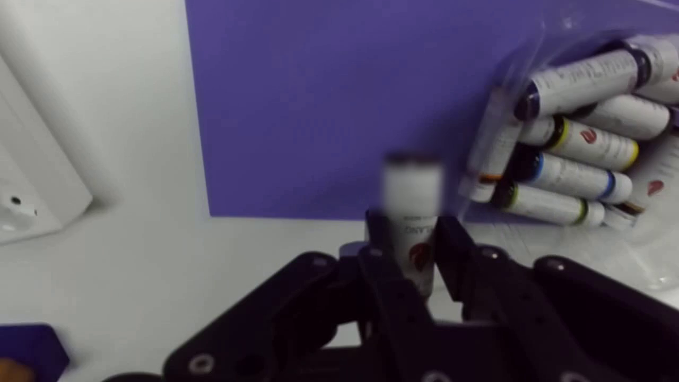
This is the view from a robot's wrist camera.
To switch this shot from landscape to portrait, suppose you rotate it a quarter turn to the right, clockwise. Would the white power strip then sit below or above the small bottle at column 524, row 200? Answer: above
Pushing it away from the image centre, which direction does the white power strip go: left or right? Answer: left
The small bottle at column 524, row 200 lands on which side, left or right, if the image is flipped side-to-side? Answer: left
